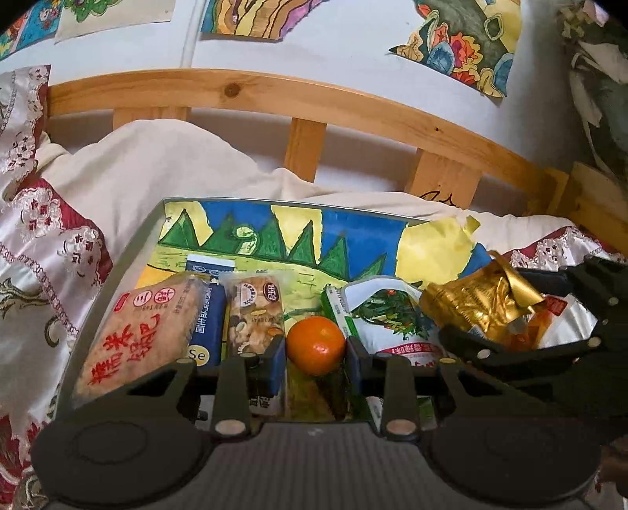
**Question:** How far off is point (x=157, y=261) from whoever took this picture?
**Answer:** 25.0 cm.

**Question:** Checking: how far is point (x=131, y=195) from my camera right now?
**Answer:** 25.7 cm.

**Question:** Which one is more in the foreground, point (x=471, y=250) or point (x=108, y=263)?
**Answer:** Point (x=108, y=263).

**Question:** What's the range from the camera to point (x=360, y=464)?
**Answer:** 4.8 cm.

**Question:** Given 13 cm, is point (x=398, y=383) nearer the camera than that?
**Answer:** Yes.

